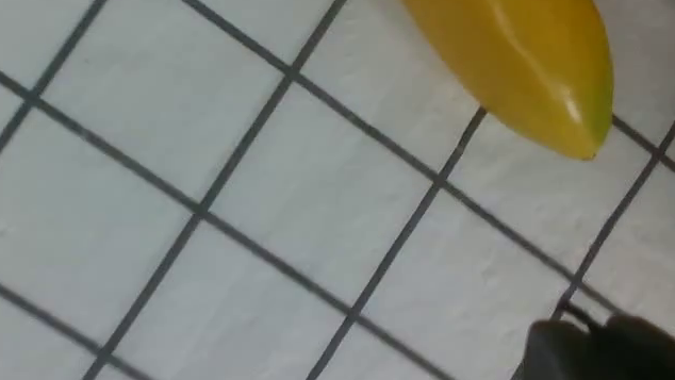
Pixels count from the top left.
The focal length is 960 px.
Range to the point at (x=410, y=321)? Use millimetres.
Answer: 254 millimetres.
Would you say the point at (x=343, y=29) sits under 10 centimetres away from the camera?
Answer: Nope.
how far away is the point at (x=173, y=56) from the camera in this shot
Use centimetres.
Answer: 22.7 centimetres.
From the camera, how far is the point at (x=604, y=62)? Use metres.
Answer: 0.239 metres.
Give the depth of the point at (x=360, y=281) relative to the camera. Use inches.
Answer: 9.8 inches.
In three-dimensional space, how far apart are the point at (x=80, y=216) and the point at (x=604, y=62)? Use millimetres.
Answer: 130 millimetres.
